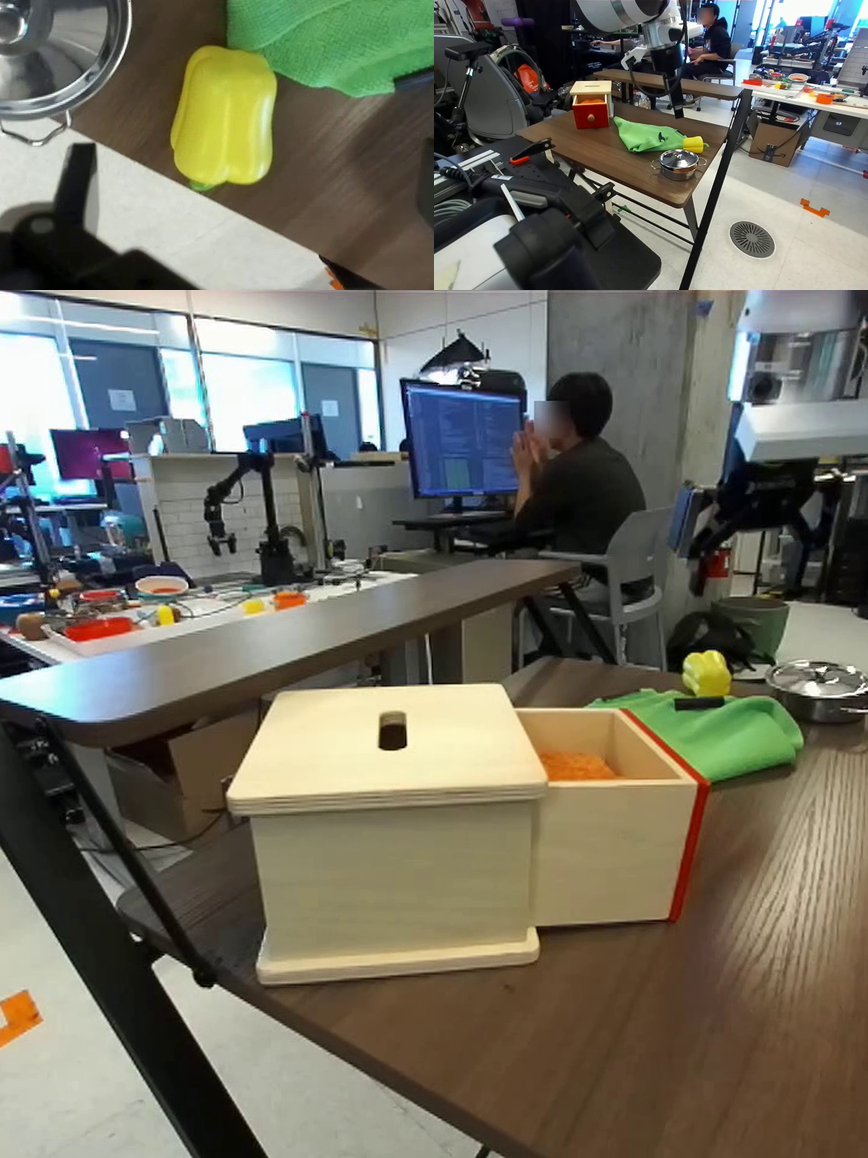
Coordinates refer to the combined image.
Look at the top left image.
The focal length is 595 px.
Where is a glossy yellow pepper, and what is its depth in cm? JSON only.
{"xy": [224, 116], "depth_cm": 25.2}
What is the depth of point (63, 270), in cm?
9.7
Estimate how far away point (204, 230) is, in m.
1.272
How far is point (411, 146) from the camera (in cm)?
30.1
